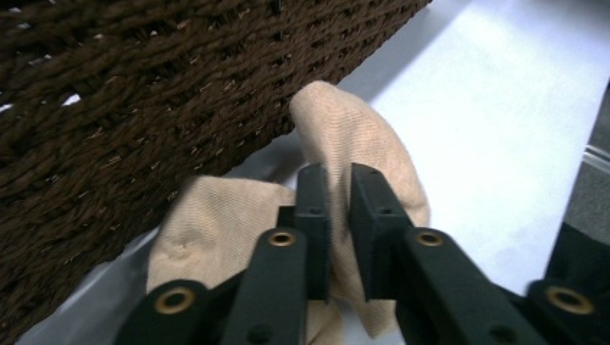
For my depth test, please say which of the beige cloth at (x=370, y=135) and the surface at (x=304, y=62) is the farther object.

The surface at (x=304, y=62).

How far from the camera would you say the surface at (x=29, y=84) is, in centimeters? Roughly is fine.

Approx. 7 centimeters.

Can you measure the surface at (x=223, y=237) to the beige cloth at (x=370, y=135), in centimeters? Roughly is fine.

Approx. 6 centimeters.

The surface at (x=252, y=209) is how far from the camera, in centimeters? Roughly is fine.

Approx. 10 centimeters.

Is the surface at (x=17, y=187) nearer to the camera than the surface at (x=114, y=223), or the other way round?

The surface at (x=17, y=187).

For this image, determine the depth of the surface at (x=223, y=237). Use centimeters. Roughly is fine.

Approx. 11 centimeters.

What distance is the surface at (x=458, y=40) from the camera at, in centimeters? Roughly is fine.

Approx. 23 centimeters.

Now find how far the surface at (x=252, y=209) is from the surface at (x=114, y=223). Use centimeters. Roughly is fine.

Approx. 5 centimeters.

